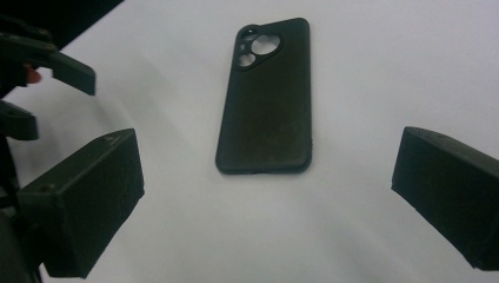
Prompt: How wide is the black phone case, so I know how far to open the claw? Give it in mm. Reply in plain English.
Response: Approximately 76 mm.

